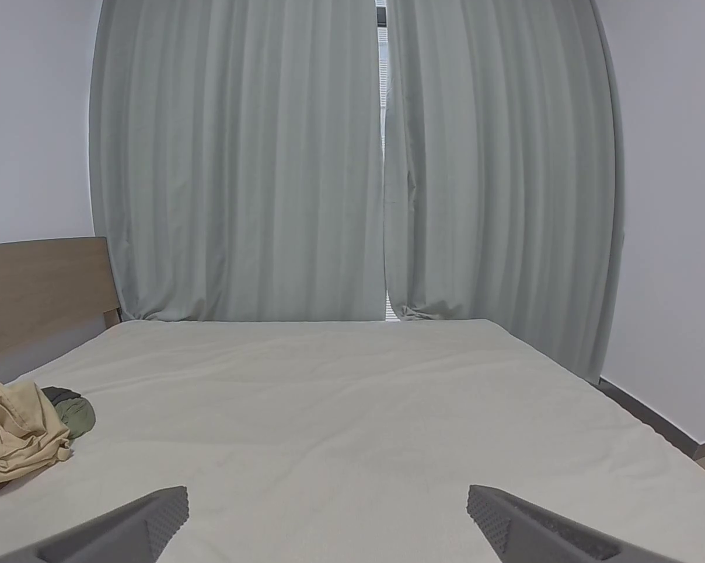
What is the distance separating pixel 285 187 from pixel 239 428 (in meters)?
1.105

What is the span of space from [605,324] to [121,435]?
2196 millimetres

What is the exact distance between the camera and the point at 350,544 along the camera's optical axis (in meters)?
0.297

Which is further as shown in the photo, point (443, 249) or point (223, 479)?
point (443, 249)

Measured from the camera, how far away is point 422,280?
57.60 inches

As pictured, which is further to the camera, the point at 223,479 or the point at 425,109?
the point at 425,109

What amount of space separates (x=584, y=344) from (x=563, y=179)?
0.898m

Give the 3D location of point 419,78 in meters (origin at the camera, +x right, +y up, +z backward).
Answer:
(0.316, 0.950, -1.300)

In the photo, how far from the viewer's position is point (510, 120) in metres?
1.360

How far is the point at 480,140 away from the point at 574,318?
1045mm

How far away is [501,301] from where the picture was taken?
1.499 meters

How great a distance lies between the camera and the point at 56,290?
3.164ft

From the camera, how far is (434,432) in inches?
21.95

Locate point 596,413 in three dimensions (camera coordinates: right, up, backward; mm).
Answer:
(624, -299, -599)

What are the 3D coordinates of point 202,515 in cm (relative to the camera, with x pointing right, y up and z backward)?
(-21.7, -33.3, -32.3)

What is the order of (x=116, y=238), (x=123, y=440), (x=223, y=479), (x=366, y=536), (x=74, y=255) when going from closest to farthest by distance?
1. (x=366, y=536)
2. (x=223, y=479)
3. (x=123, y=440)
4. (x=74, y=255)
5. (x=116, y=238)

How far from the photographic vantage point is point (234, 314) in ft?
4.757

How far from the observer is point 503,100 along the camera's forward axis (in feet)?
4.358

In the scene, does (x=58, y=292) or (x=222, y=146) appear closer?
(x=58, y=292)

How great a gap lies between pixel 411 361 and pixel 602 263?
4.347ft

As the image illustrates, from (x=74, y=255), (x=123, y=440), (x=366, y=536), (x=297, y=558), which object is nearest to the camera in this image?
(x=297, y=558)

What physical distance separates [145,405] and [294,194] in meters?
1.079

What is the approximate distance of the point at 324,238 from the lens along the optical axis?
142.1 centimetres
